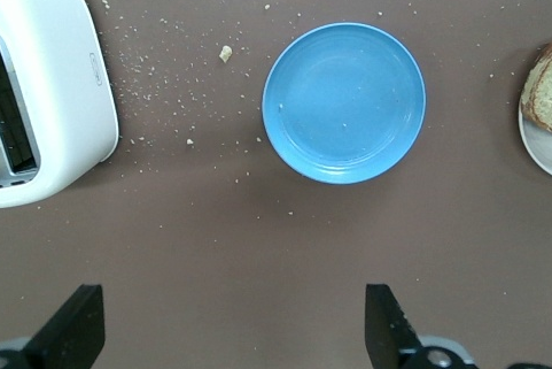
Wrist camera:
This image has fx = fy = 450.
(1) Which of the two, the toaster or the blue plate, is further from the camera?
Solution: The blue plate.
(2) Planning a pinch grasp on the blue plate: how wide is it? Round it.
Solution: 0.20 m.
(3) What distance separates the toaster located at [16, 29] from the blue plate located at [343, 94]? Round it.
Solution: 0.36 m.
